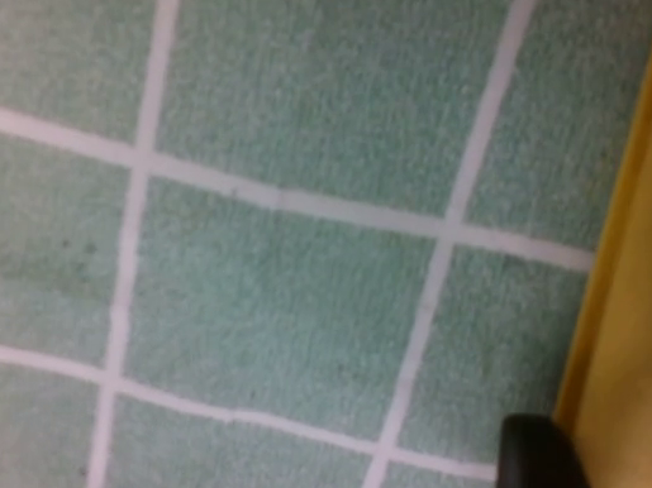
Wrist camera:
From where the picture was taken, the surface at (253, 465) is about 13.5 cm away.
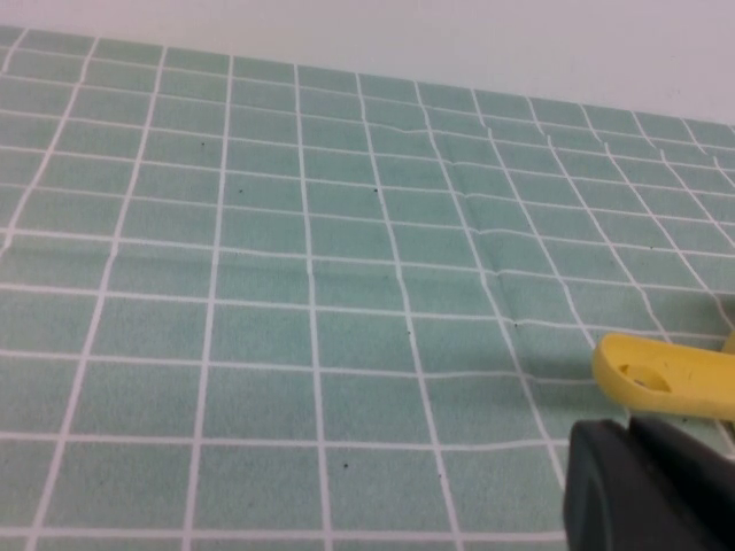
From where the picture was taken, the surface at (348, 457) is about 28.8 cm away.
